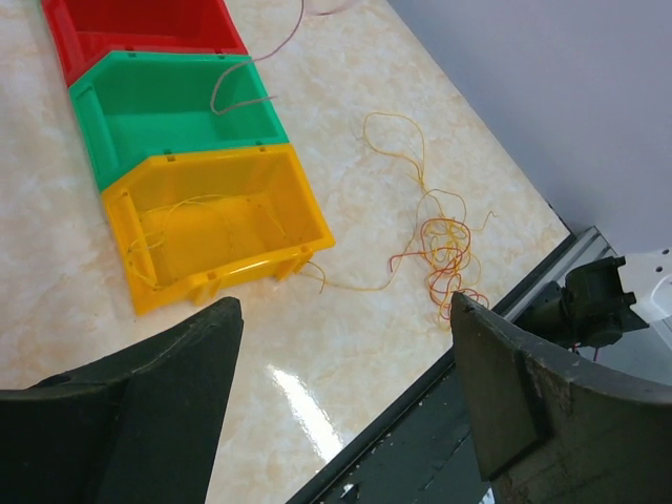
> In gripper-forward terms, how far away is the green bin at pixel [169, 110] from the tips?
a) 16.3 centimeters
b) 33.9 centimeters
b) 33.9 centimeters
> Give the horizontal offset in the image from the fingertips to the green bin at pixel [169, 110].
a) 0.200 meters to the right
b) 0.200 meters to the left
b) 0.200 meters to the left
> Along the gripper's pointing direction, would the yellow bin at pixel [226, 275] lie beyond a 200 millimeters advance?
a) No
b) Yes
a) No
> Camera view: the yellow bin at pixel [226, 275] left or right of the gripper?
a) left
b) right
a) left
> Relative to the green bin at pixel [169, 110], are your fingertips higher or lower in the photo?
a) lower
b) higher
a) lower
